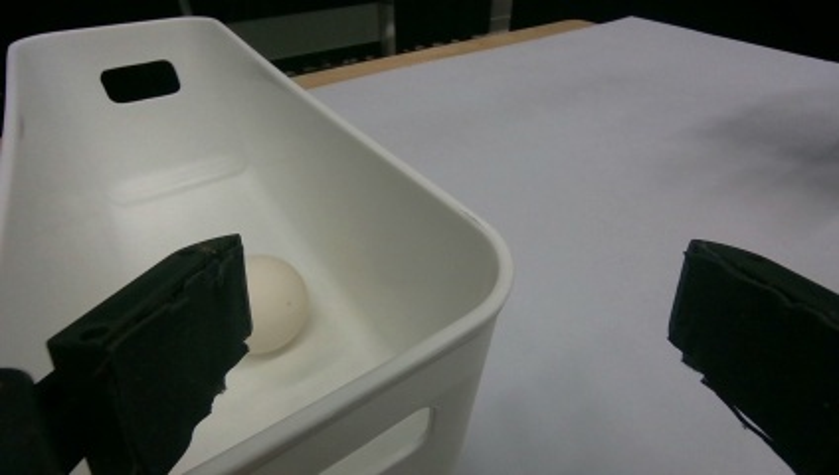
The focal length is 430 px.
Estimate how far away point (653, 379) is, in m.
0.18
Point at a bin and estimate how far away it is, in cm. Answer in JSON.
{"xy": [396, 189], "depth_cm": 12.6}
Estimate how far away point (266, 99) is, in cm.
20.4
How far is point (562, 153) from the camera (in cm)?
32.5
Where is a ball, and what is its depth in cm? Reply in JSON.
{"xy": [272, 315], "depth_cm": 17.6}
